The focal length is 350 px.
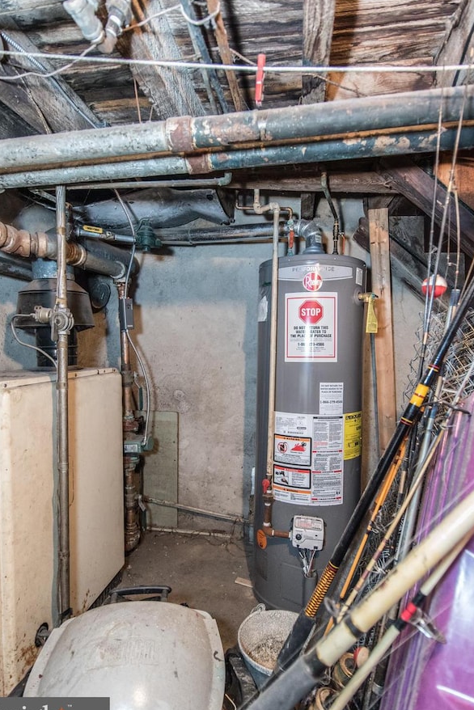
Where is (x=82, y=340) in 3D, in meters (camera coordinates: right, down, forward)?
(-1.04, -0.10, 2.39)

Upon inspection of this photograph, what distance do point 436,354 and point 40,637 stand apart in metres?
1.63

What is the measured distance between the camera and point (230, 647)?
148 centimetres

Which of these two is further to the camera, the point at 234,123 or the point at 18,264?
the point at 18,264

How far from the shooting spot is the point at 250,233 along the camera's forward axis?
200cm

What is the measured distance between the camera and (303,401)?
4.94 ft

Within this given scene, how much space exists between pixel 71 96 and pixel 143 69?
39cm

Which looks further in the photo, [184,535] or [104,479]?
[184,535]

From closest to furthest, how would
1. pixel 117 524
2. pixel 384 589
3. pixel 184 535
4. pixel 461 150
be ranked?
pixel 384 589, pixel 461 150, pixel 117 524, pixel 184 535

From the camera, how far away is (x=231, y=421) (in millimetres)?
2265

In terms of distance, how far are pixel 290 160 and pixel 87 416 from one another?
4.38ft

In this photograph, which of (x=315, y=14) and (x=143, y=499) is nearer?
(x=315, y=14)

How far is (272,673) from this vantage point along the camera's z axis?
0.96 metres

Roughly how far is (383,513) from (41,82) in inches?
69.2

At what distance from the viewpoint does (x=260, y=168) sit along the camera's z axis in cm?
157

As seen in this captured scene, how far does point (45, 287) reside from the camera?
1662 mm

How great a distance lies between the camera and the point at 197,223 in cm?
225

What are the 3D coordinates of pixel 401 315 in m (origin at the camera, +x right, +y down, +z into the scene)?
(0.95, -0.23, 2.01)

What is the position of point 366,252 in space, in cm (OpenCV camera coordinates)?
(77, -61, 207)

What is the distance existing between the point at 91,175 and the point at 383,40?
39.8 inches

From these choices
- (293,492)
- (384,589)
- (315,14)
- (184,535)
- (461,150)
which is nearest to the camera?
(384,589)

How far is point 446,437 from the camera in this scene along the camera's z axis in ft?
2.69

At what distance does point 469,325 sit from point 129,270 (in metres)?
1.79
